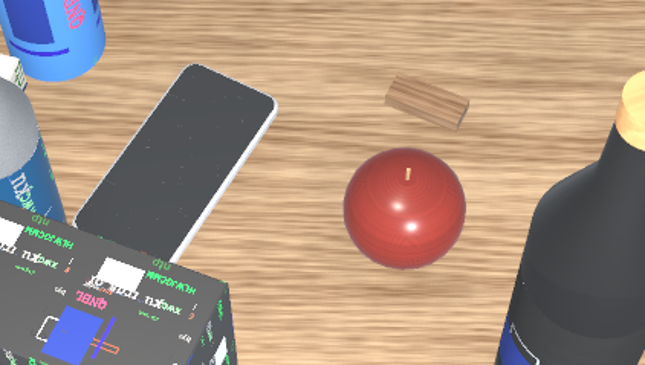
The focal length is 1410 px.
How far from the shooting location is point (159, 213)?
0.894 meters

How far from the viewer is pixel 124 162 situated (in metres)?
0.914

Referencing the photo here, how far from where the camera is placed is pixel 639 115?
0.579m

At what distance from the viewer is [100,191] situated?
90.2 cm

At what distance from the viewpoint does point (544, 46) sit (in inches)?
38.37

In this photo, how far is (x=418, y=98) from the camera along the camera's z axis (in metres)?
0.938

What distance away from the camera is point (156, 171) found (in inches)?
35.83

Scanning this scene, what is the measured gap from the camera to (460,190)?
85.2 cm

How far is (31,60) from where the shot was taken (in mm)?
933
